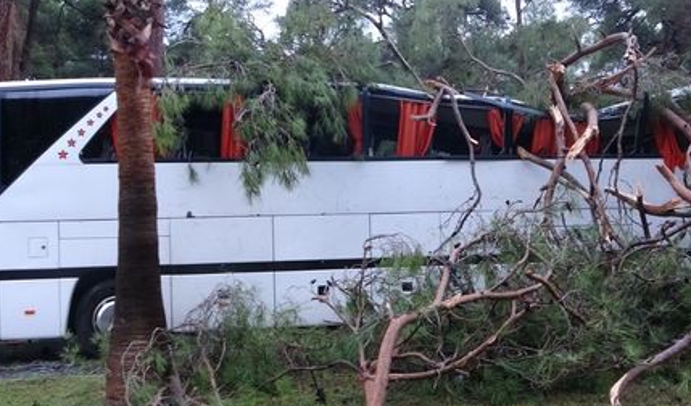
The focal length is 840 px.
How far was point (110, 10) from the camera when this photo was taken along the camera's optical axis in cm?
658

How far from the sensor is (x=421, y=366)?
7099 mm

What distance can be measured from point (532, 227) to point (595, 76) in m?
3.72

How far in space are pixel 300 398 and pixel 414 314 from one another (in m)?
1.32

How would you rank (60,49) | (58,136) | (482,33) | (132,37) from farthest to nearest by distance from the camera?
(60,49) > (482,33) > (58,136) > (132,37)

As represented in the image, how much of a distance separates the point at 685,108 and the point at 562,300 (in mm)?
4611

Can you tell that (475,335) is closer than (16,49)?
Yes

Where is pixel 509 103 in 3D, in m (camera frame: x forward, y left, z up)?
(10.67, -2.10, 1.26)

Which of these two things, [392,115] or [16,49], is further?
[16,49]

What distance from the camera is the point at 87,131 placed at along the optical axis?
9.67 metres

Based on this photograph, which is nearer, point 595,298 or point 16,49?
point 595,298

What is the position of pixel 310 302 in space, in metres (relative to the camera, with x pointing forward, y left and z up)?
(9.31, 0.39, -1.10)

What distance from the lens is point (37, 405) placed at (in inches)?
278

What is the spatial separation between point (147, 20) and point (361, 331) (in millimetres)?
3040

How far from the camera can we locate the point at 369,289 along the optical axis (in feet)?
24.3

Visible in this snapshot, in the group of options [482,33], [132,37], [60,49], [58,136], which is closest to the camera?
[132,37]

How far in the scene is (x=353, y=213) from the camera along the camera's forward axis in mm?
10171

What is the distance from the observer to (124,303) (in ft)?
21.8

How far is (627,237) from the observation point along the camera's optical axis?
8.36 m

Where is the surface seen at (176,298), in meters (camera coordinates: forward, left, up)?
(9.81, 1.98, -1.12)

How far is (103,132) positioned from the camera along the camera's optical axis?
31.9ft

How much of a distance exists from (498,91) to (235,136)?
14.5 feet

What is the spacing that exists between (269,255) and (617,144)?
4.49 metres
